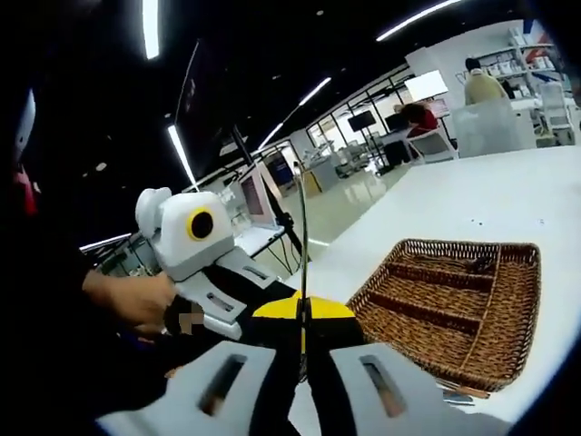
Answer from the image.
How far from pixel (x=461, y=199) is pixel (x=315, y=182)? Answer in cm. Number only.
490.7

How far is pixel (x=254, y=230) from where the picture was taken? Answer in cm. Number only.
86.2

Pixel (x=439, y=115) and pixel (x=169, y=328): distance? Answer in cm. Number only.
330.4

